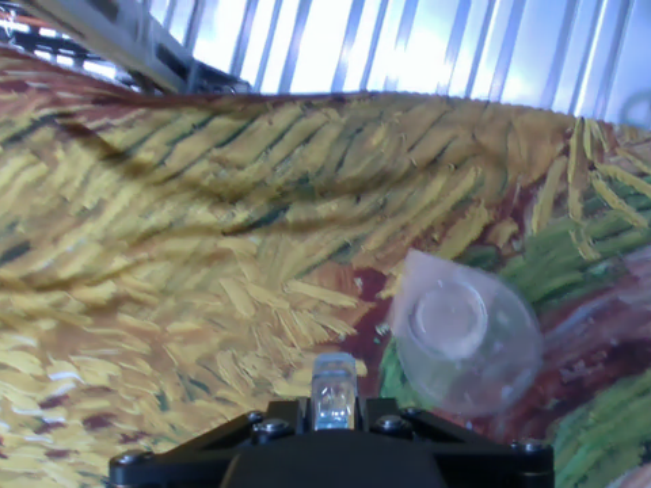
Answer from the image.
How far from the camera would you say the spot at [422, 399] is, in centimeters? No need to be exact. 47 centimeters
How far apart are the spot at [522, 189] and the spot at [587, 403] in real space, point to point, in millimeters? 172 millimeters
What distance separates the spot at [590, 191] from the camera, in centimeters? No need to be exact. 46 centimeters
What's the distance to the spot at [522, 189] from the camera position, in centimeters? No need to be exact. 46 centimeters
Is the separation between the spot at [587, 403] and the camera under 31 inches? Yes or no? Yes
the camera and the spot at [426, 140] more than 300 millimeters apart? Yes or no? Yes
